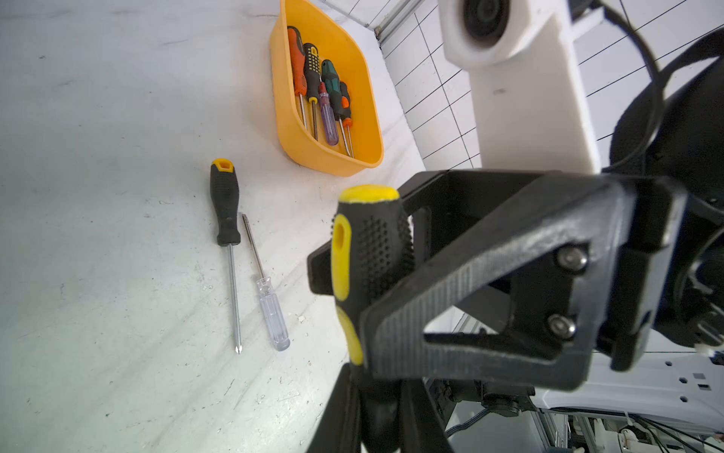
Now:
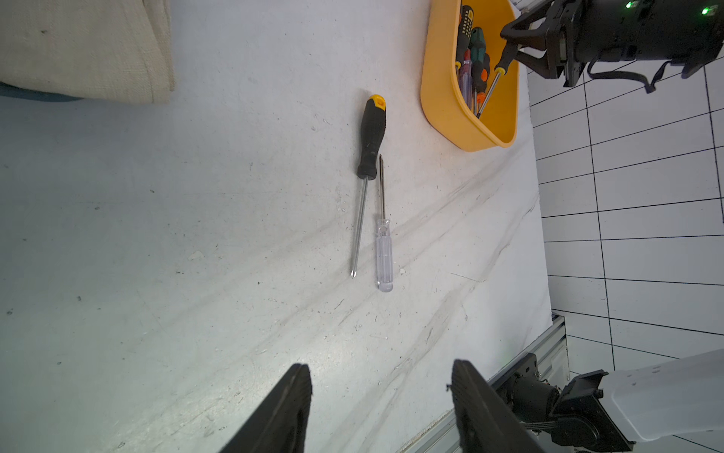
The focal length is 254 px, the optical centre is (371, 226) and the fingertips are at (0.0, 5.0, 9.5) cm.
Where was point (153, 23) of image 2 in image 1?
out of view
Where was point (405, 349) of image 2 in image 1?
[325, 394]
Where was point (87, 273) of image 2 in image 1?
out of view
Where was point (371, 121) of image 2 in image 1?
[218, 188]
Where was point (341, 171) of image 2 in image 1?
[198, 247]
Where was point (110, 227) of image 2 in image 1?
out of view
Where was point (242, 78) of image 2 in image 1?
[22, 193]
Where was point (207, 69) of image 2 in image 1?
out of view
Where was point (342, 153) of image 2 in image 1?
[194, 228]
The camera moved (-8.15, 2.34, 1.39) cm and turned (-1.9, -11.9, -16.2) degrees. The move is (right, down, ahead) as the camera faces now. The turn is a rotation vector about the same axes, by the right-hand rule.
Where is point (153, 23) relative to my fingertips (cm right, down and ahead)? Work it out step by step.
In image 1: out of view, so can't triangulate
Estimated depth ≈ 15.0 cm
Right of the camera ≈ -13.0 cm
Down from the camera ≈ -11.2 cm
From the fingertips = (right, down, depth) − fingertips = (-13.0, -11.2, 15.0) − (0.0, 5.0, 9.5) = (-13.0, -16.2, 5.5) cm
Between the fingers? no
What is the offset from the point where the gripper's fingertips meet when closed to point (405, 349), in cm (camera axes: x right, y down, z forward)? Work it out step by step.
In image 1: (325, 394)
Lens distortion: small
Corrected for the turn = (325, 394) rotated by (1.9, 11.9, 16.2) degrees = (337, 366)
Shift in x = 337 − 405 = -68 px
Pixels from centre = 337 − 371 = -34 px
Depth = (focal length × move right − pixels from centre × move ahead) ÷ shift = (254 × (-8.15) − (-34) × 1.39) ÷ (-68) = (-2070.1 − (-47.26)) ÷ (-68) = -2022.84 ÷ (-68) = 29.7 cm
Right of the camera ≈ 3.9 cm
Down from the camera ≈ 13.4 cm
From the fingertips = (right, down, depth) − fingertips = (3.9, 13.4, 29.7) − (0.0, 5.0, 9.5) = (3.9, 8.4, 20.2) cm
Between the fingers? no
